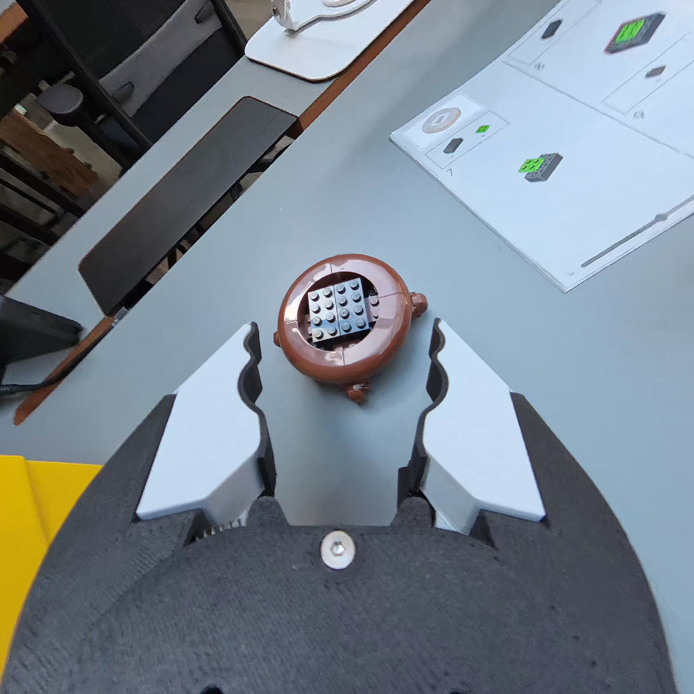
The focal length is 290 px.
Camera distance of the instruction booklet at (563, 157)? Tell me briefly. 7.1 inches, roughly.
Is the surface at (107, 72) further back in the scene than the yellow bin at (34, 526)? yes
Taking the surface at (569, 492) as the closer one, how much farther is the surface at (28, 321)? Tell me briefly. The gap is 6.4 inches.
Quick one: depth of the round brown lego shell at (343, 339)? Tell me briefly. Maybe 6.2 inches.
